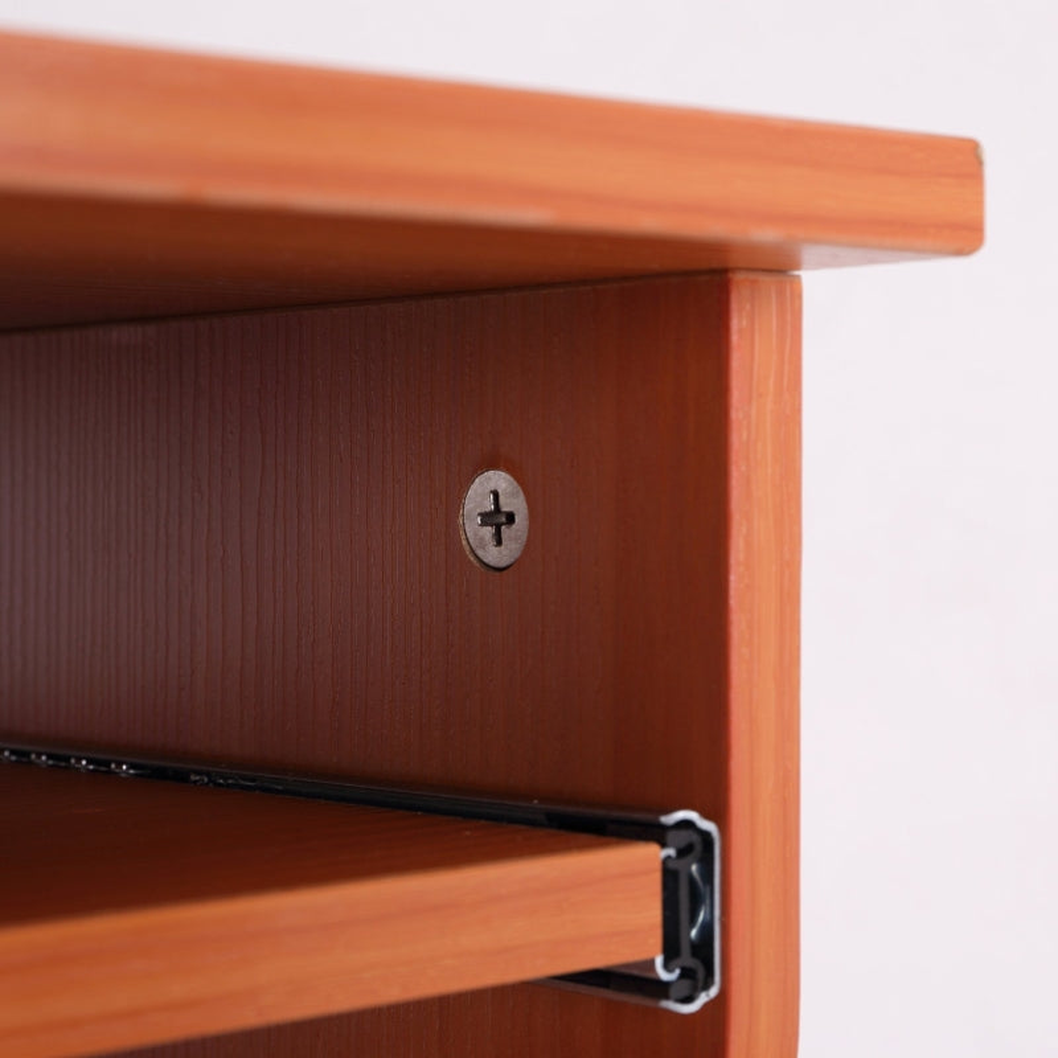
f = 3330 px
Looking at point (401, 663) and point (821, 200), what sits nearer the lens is point (821, 200).
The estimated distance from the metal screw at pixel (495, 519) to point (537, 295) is 34 millimetres.
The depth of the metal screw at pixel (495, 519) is 493 millimetres.
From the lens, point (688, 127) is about 408 millimetres away.
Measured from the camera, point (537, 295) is 484 millimetres away.
